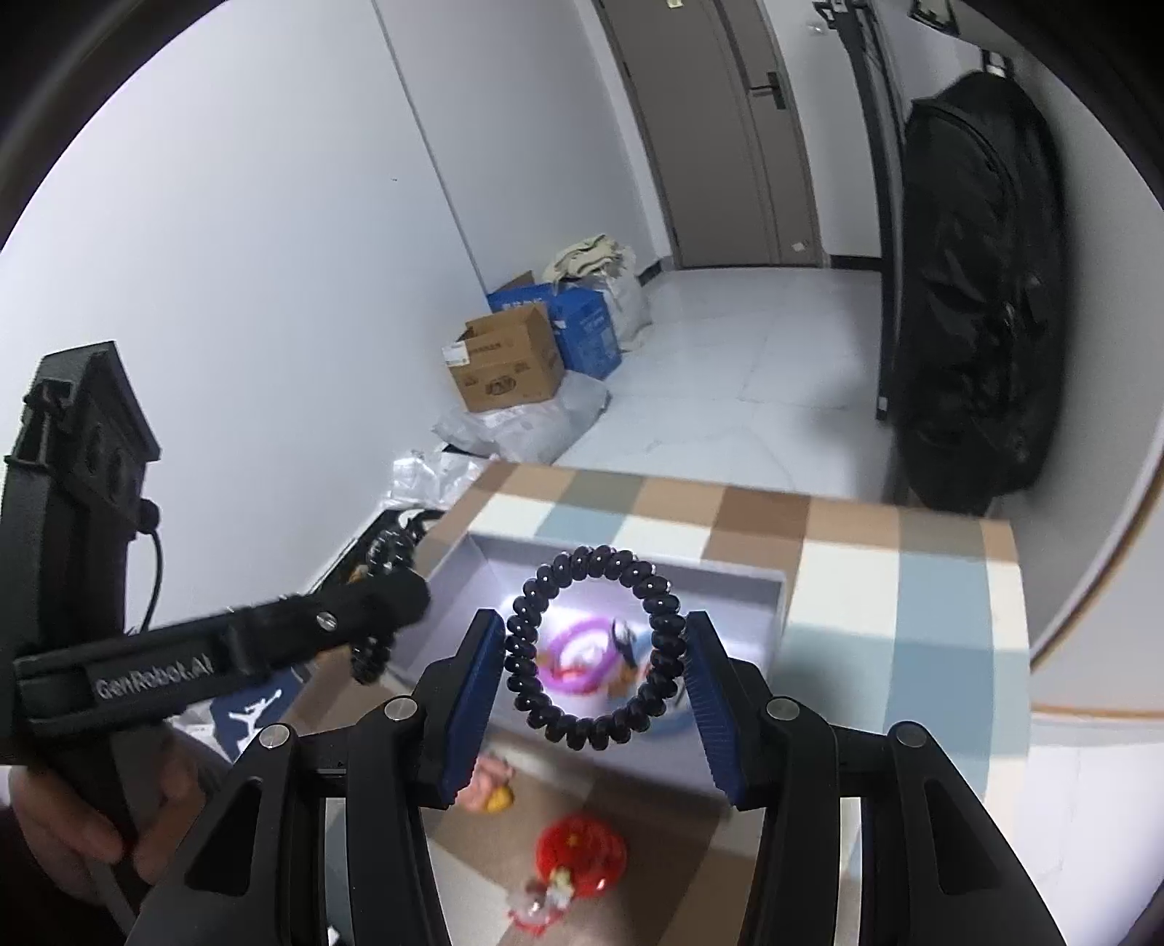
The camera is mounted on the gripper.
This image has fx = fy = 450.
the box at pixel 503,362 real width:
0.292 m.
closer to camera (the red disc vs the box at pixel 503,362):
The red disc.
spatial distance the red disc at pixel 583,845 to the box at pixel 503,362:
1.083 m.
